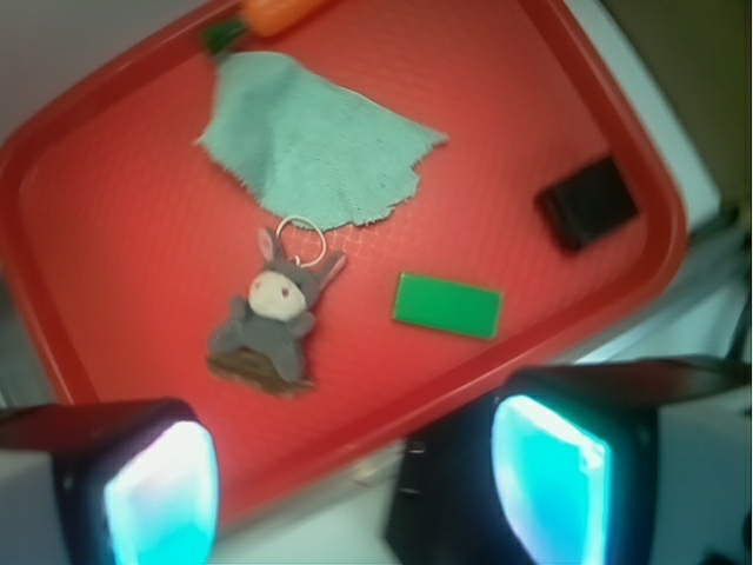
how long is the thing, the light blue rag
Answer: It measures roughly 13.1 centimetres.
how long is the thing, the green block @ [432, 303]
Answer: It measures roughly 6.0 centimetres.
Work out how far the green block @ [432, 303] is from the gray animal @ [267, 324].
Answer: Looks like 9.5 centimetres.
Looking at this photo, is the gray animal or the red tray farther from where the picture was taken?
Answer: The red tray lies farther out.
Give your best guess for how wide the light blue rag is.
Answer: Roughly 9.1 centimetres.
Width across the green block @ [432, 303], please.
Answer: Approximately 2.8 centimetres.
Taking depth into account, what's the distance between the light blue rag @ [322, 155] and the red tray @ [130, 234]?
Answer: Around 13.9 centimetres, point to point.
